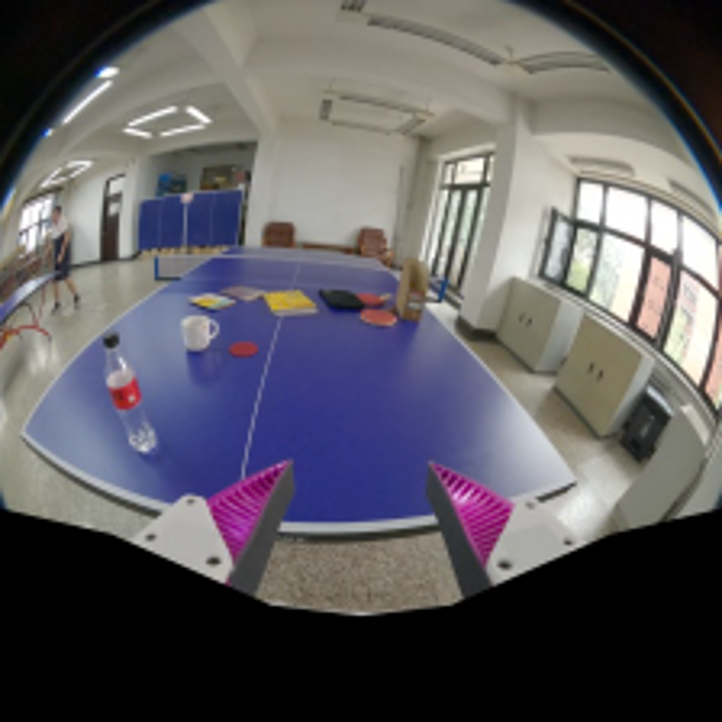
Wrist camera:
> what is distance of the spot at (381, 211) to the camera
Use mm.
around 6151 mm
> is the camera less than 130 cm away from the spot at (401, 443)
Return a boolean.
true
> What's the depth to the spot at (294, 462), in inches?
around 19.2 in
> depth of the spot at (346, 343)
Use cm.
around 97.2 cm
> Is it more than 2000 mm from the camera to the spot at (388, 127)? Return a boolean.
true
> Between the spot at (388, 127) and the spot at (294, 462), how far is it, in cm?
around 677.7 cm
